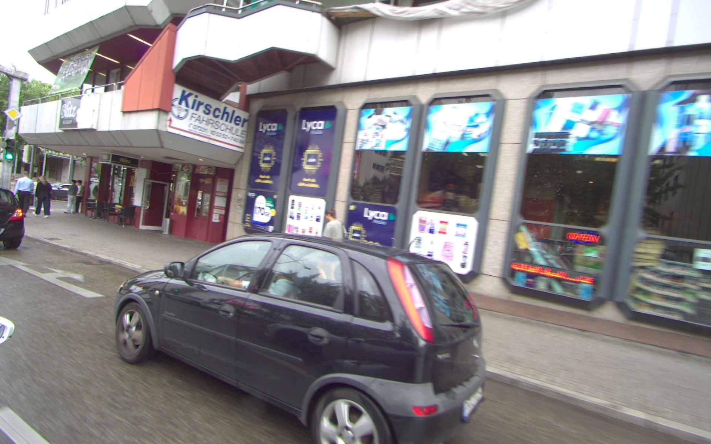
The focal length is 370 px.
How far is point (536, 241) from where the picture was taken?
23.3 ft

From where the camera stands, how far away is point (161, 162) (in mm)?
15322

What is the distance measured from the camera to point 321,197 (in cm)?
986

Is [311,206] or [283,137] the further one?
[283,137]

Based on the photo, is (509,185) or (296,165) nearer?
(509,185)

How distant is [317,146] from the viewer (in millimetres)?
10047

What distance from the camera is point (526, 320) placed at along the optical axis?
6910 millimetres

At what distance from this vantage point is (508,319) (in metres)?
6.85

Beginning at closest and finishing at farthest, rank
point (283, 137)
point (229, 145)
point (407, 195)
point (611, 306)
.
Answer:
1. point (611, 306)
2. point (407, 195)
3. point (283, 137)
4. point (229, 145)

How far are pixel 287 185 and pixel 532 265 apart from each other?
6891mm

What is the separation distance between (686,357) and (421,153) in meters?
5.63

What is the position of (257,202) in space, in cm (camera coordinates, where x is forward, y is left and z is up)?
(1140, 312, 87)

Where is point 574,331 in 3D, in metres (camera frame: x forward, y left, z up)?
(6.39, -3.80, -1.68)

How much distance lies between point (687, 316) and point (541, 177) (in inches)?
133

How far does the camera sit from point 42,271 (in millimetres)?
6952

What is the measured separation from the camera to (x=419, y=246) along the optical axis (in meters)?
8.21

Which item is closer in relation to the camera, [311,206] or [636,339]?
[636,339]

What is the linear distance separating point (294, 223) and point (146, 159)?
8.66 m

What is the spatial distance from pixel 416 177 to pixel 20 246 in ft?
29.5

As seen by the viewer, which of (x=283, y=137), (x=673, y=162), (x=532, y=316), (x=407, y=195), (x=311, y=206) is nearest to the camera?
(x=673, y=162)

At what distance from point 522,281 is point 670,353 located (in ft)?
7.64

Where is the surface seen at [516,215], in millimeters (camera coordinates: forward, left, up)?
(6984, -3046, 310)

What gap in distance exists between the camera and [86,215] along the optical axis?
19.2m
